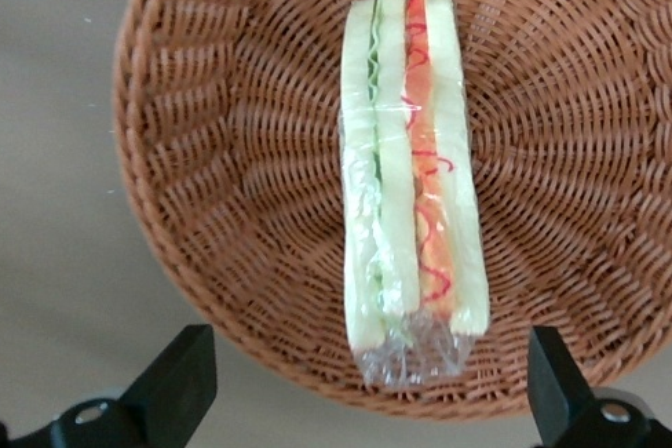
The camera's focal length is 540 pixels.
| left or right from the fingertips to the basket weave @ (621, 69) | right |
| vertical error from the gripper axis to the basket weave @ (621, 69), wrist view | up by 81 millimetres |
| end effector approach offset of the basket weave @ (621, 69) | 110 millimetres |
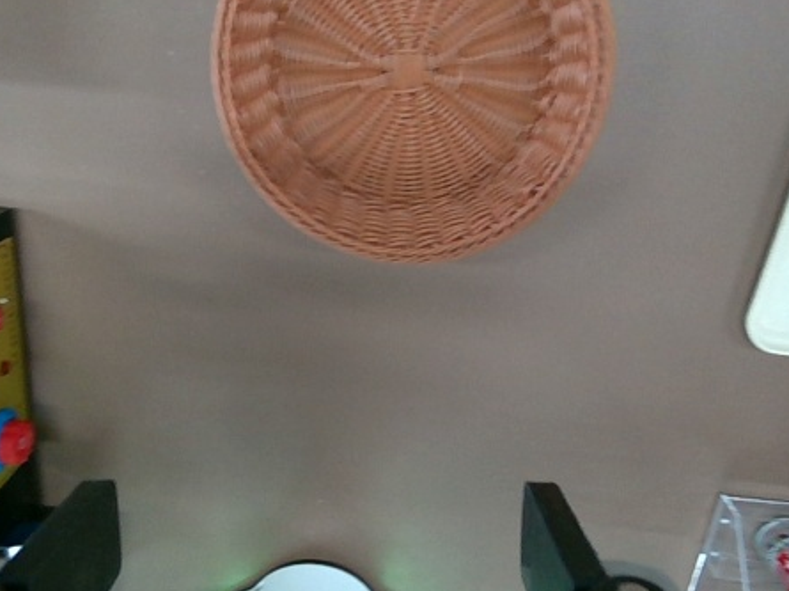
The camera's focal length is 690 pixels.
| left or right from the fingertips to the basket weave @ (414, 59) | right |
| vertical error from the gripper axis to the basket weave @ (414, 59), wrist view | up by 154 millimetres |
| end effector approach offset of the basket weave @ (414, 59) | 411 millimetres |
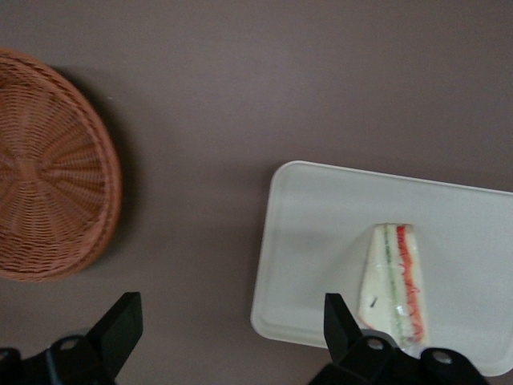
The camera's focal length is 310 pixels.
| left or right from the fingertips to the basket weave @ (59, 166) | left |
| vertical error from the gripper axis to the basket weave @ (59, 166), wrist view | up by 50 millimetres |
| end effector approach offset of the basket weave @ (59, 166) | 267 millimetres |
